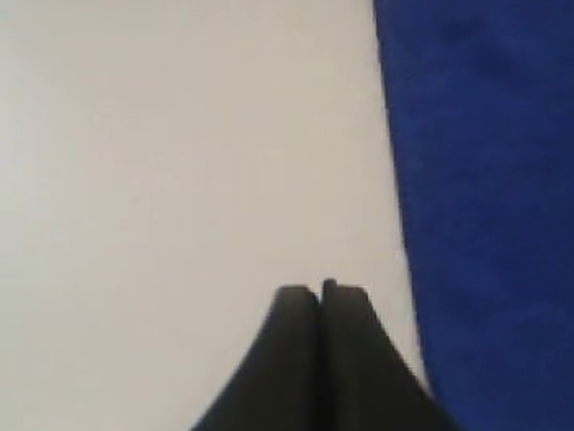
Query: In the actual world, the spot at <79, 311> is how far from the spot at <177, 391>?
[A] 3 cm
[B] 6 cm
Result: B
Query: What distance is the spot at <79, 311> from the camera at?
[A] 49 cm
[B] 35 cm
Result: B
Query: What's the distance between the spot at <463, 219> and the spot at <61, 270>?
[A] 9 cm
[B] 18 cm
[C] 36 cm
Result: B
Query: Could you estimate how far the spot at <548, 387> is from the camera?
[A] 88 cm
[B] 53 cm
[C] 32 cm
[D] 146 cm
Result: C
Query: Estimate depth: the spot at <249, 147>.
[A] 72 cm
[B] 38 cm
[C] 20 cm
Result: B
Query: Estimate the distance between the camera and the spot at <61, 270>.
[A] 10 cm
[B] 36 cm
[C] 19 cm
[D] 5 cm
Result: B
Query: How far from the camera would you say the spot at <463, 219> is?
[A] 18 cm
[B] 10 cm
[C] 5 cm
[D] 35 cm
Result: D
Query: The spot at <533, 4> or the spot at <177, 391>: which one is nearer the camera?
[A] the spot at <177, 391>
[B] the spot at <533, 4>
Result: A
